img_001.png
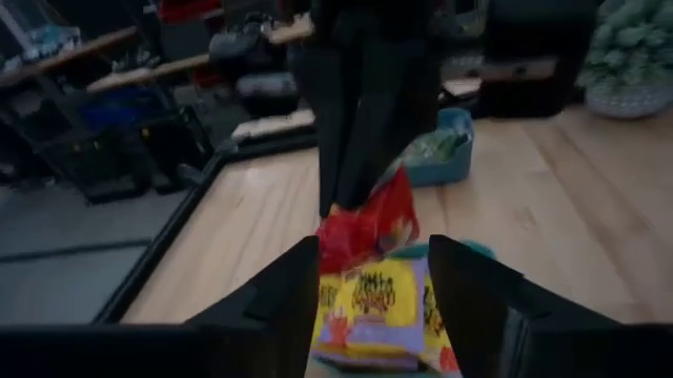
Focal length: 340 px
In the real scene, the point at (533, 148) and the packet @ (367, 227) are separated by 41.4 cm, point to point.
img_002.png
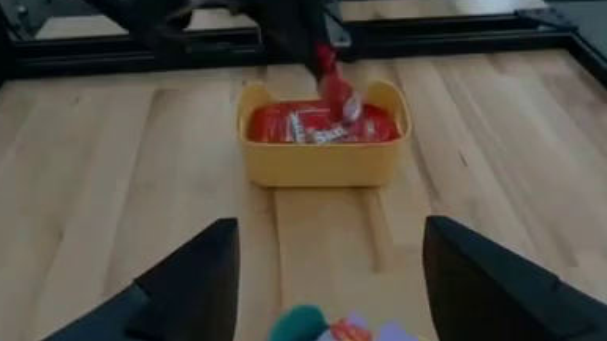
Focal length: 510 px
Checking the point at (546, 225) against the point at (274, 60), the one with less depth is the point at (546, 225).
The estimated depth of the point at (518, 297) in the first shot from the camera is 6.5 cm.
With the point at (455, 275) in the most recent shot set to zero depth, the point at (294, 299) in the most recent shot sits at 29.4 cm.
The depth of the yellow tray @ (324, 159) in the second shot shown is 44.3 cm.
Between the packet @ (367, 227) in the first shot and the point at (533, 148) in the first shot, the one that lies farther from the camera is the point at (533, 148) in the first shot.
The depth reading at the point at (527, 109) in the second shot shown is 56.7 cm.
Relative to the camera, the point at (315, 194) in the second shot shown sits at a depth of 46.7 cm.
